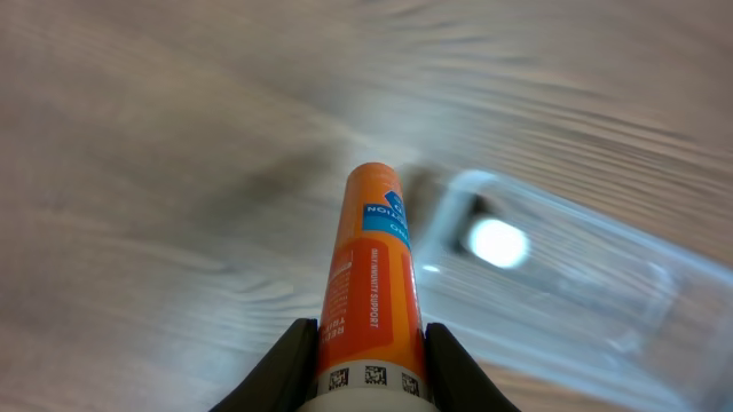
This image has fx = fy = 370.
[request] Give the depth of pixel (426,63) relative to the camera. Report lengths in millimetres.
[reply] 335 millimetres.
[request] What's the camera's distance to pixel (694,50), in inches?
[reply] It's roughly 14.3 inches from the lens.
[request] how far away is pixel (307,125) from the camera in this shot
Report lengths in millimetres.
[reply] Looks like 332 millimetres.
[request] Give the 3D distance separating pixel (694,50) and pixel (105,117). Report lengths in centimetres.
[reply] Approximately 55.1 centimetres.
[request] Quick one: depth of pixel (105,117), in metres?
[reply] 0.312 metres from the camera.
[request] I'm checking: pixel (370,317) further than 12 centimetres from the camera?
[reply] Nope.
